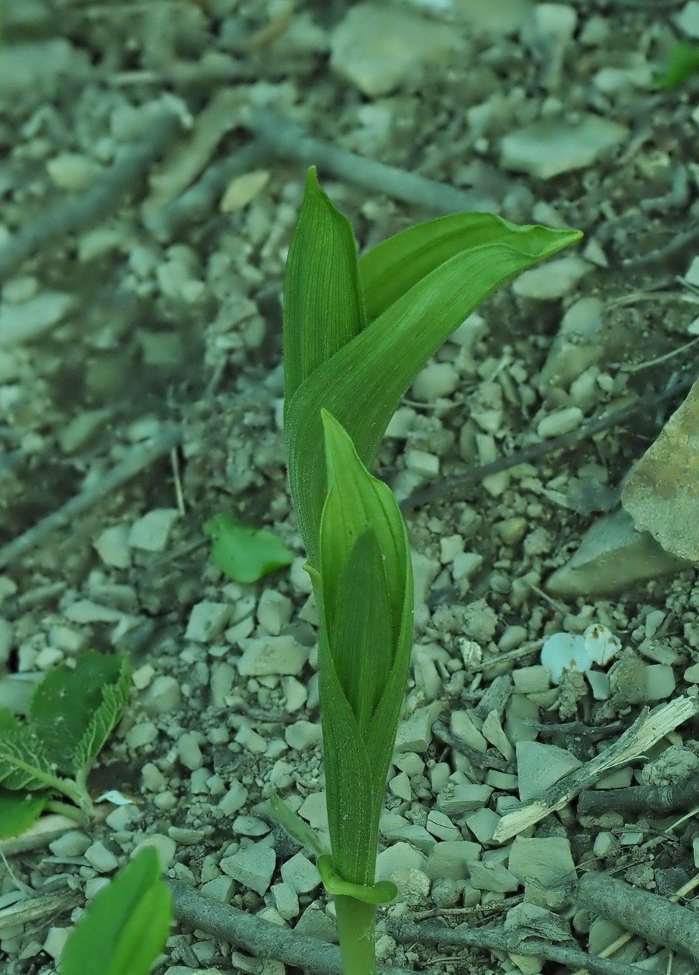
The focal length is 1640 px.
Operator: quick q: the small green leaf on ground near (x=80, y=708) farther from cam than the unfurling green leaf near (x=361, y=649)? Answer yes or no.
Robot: yes
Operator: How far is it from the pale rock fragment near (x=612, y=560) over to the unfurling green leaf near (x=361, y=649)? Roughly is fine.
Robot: That's roughly 13 centimetres.
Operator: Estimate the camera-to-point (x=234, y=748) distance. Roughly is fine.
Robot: 44 centimetres, roughly.
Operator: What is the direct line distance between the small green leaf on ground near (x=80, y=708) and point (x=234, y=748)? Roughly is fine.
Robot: Just about 5 centimetres.
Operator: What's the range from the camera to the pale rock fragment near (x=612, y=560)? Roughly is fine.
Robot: Maybe 44 centimetres.
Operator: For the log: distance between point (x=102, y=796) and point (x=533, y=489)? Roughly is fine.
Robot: I get 15 centimetres.
